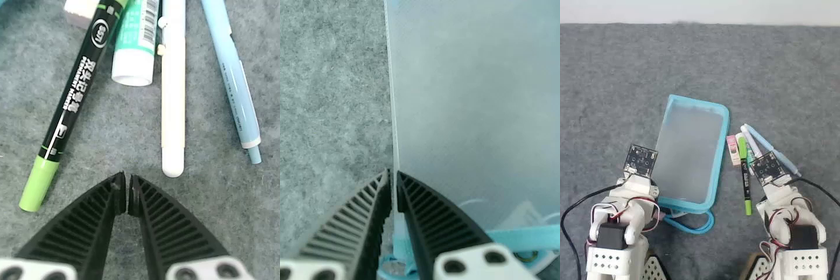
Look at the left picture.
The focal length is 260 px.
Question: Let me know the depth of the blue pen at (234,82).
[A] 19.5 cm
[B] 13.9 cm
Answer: B

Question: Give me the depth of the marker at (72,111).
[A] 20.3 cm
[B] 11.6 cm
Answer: B

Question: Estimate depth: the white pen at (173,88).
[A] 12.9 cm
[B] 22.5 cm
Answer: A

